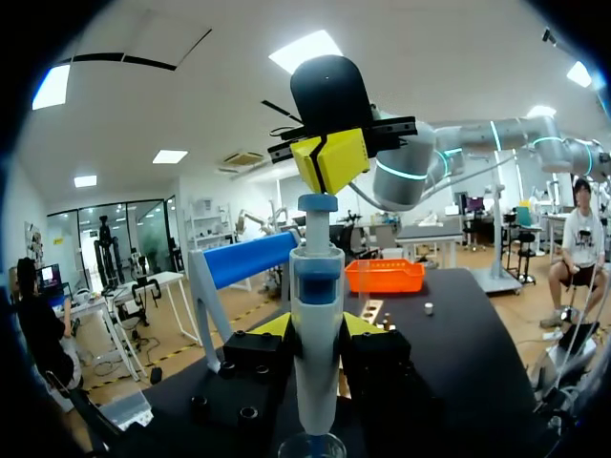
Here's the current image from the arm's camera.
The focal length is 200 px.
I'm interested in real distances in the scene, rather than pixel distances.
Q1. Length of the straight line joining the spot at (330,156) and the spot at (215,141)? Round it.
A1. About 147 inches, straight-line.

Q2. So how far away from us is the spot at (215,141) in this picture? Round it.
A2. The camera is 115 inches from the spot at (215,141).

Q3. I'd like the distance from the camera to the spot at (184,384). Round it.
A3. 11 inches.

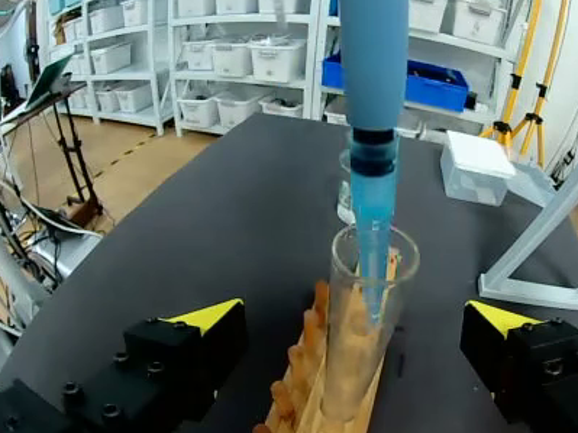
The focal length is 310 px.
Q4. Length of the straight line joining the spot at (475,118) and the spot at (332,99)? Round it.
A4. About 39 inches, straight-line.

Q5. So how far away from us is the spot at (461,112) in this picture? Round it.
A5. The camera is 57 inches from the spot at (461,112).

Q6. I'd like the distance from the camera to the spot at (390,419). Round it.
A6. 8 inches.

